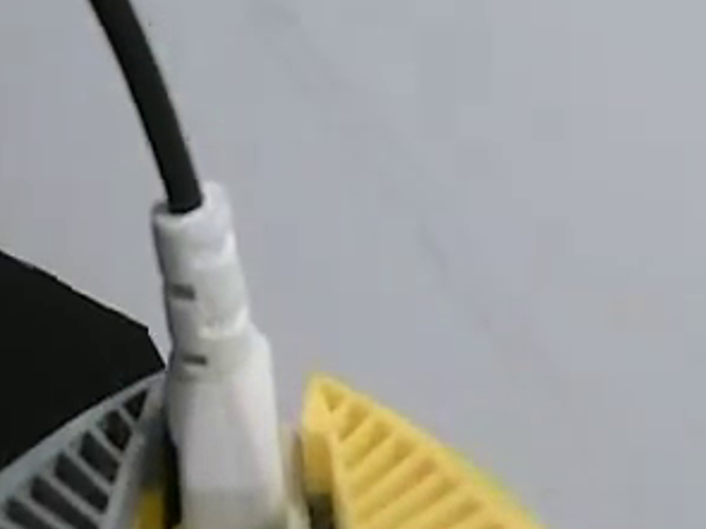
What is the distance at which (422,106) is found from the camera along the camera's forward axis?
65.7 cm

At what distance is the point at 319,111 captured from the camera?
2.174 ft

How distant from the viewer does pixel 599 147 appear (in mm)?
647

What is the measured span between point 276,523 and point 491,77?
0.561 meters

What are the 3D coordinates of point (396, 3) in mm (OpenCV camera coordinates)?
(26, -157, 652)

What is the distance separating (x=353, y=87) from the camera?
660 mm

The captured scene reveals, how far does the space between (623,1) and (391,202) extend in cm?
17.8

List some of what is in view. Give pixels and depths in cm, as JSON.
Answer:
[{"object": "white two-prong plug", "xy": [218, 420], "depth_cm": 11.3}]

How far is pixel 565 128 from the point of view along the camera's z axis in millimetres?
649

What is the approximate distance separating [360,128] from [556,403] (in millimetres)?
202

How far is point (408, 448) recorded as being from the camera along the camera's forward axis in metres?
0.111

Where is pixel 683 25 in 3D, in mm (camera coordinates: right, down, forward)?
(188, -137, 633)

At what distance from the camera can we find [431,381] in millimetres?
674

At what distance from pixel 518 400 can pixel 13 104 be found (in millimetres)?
356

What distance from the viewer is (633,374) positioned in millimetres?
657
